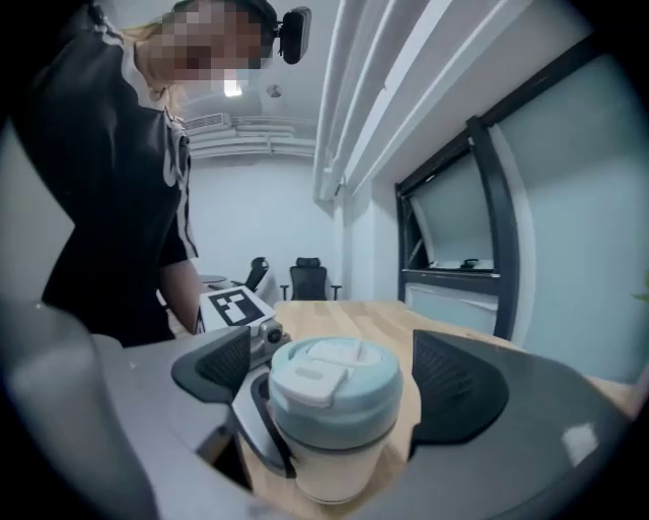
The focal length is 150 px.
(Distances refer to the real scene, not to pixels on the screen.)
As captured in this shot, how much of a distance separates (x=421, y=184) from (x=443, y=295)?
0.899 m

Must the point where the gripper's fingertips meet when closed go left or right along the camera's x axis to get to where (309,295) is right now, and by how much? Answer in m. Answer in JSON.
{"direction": "left", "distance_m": 0.229}

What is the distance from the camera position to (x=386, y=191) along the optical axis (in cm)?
136.9

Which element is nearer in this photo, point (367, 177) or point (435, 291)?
point (435, 291)

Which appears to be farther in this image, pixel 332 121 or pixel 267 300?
pixel 267 300

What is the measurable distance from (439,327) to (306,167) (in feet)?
9.140

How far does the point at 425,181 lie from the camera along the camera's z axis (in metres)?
1.038

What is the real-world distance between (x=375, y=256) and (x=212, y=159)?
3.217 m

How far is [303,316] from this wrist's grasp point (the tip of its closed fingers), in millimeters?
641

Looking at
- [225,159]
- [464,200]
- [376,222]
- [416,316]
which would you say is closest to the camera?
[416,316]

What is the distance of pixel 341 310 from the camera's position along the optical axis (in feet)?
2.584

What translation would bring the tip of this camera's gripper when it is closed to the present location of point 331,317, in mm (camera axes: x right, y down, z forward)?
(25, 227, 573)

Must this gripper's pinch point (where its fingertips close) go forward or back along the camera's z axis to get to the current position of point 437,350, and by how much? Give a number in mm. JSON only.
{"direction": "back", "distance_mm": 49}

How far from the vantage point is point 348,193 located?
2.030 meters

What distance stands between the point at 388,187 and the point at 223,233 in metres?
2.410

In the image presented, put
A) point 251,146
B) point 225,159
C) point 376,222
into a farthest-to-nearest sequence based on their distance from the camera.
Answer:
point 225,159, point 251,146, point 376,222

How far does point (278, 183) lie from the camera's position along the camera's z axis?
2328 mm

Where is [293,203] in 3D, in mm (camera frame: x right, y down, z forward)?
(-542, -861, 2351)

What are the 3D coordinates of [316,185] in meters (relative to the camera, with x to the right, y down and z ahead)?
(-0.135, -0.938, 1.884)

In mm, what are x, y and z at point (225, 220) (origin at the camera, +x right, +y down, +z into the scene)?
(-1637, -582, 2161)

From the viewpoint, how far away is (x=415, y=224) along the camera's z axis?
51.77 inches

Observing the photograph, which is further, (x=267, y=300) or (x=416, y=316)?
(x=267, y=300)

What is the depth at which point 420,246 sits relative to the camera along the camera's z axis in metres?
1.311

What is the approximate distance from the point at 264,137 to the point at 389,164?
1.939 metres

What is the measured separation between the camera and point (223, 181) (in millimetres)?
2171

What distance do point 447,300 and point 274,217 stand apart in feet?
7.781

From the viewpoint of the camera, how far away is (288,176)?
7.737 feet
